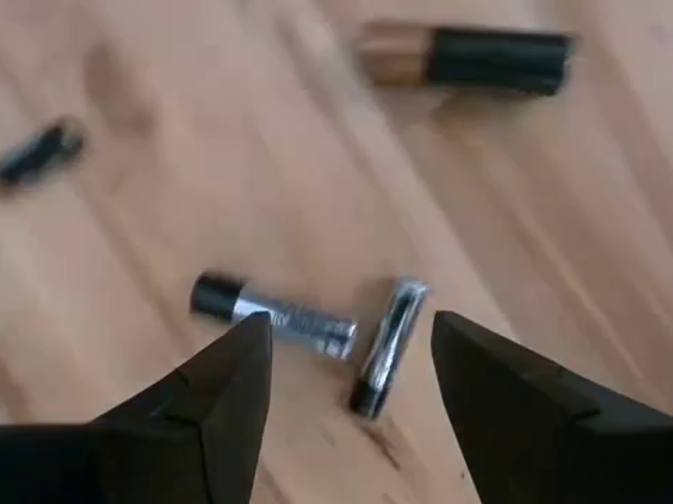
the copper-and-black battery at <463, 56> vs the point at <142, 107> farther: the point at <142, 107>
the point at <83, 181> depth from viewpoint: 14.1cm
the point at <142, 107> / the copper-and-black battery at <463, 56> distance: 9.2cm
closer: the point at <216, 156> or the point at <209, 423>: the point at <209, 423>
